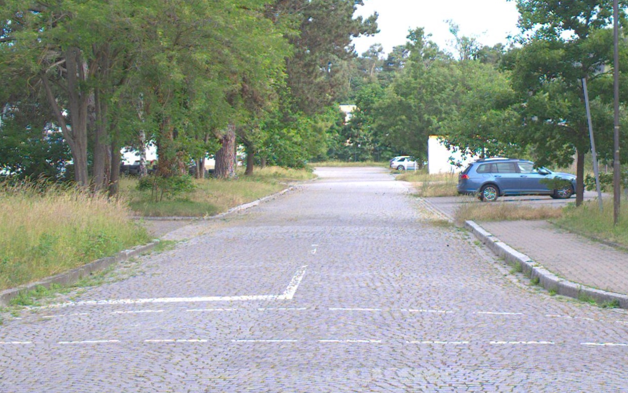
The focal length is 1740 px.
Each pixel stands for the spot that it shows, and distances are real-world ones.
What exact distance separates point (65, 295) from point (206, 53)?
22.2 meters

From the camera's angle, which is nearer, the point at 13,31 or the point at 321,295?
the point at 321,295

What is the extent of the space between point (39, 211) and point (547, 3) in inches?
748

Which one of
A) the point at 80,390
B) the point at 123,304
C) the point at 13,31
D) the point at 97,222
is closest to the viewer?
the point at 80,390

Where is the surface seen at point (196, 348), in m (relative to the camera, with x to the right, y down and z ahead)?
(-0.91, 1.17, 13.49)

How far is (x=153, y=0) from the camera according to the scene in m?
45.6

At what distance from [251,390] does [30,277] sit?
9564 mm

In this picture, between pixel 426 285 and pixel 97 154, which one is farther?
pixel 97 154

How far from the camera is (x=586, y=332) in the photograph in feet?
49.9

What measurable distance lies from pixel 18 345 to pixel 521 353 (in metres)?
3.98

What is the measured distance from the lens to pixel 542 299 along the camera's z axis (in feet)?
62.8

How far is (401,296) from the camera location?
61.2 feet

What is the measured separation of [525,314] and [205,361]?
16.3 feet

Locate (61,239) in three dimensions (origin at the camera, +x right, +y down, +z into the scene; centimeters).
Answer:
(-342, 57, 2367)

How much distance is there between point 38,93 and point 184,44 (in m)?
9.16

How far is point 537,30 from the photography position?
131ft

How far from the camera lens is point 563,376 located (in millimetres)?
11878

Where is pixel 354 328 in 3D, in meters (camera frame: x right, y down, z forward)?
(0.35, 1.14, 15.19)

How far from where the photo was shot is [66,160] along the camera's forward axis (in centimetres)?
4789

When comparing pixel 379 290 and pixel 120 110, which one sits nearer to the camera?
pixel 379 290

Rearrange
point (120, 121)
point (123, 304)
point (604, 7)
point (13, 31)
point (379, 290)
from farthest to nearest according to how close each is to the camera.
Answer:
1. point (13, 31)
2. point (120, 121)
3. point (604, 7)
4. point (379, 290)
5. point (123, 304)

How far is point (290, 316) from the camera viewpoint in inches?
634

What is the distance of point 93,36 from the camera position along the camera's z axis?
43270mm
